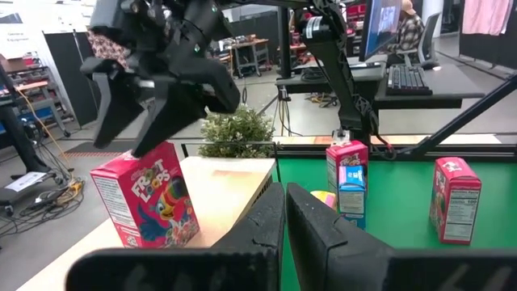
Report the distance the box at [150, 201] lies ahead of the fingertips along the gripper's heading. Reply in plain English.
Approx. 0.14m.
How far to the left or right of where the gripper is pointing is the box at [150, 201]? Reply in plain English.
Just about 0.13m to the left.
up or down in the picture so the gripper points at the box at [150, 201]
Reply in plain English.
Down, in the camera frame.
